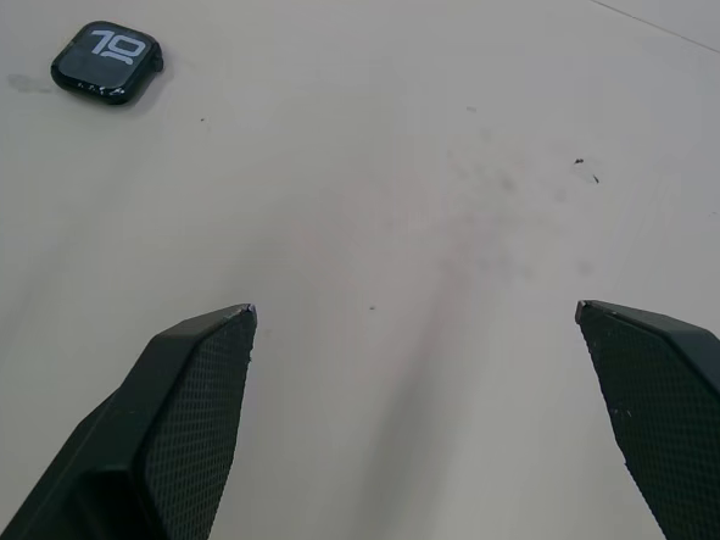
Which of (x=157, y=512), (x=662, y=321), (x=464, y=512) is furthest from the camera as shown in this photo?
(x=464, y=512)

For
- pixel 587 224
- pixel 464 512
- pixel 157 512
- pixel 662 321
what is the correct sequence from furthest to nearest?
1. pixel 587 224
2. pixel 464 512
3. pixel 662 321
4. pixel 157 512

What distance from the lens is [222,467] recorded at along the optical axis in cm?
8.2

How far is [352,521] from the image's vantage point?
0.511 feet

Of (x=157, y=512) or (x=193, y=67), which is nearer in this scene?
(x=157, y=512)

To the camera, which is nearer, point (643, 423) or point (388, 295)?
point (643, 423)

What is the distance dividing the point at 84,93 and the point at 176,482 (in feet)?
0.64

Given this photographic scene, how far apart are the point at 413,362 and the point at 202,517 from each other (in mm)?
120

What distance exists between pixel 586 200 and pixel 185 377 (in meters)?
0.21

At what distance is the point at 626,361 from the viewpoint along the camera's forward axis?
0.08m

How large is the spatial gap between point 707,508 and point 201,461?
0.07 metres

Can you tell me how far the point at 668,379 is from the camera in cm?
7.1

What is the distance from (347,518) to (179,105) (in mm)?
180

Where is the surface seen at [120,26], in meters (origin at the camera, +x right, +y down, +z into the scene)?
(-0.103, -0.105, 0.209)

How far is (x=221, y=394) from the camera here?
3.20 inches

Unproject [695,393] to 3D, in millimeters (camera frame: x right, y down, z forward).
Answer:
(46, 17, 65)

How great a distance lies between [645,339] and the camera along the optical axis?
7.7cm

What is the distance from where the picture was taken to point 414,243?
20.6 centimetres

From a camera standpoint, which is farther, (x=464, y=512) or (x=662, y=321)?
(x=464, y=512)

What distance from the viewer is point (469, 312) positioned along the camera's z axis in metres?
0.20

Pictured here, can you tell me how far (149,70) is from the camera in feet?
0.69

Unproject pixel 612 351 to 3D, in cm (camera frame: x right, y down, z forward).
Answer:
(4.7, 1.5, 8.8)
